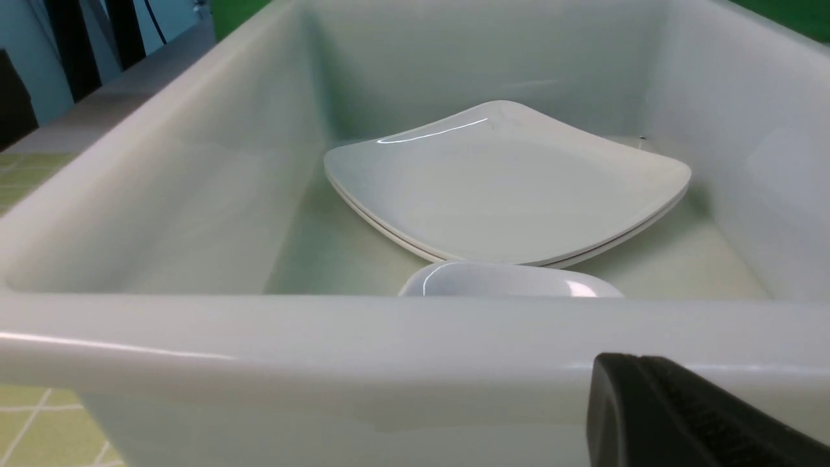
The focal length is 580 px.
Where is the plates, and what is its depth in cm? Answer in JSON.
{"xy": [505, 181], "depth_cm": 49.3}
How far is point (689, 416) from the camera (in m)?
0.090
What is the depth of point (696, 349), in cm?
13.6
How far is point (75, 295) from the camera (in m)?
0.163
